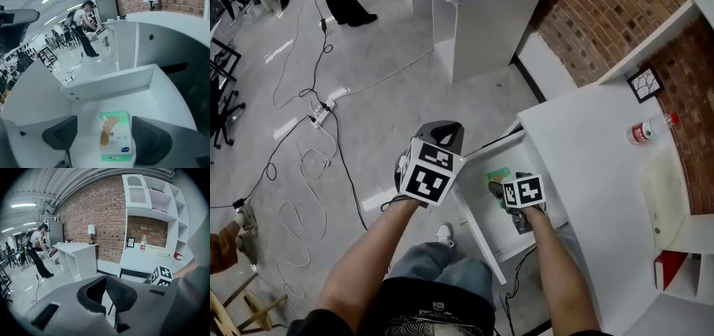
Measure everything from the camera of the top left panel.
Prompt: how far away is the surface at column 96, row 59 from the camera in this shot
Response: 1608 millimetres

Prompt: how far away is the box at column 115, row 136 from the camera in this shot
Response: 127 millimetres

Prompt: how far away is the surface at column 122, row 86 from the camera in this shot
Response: 197 millimetres

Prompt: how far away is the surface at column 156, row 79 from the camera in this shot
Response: 159 millimetres

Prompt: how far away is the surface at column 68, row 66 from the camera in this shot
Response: 1734 millimetres

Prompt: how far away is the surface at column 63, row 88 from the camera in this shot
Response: 176 millimetres

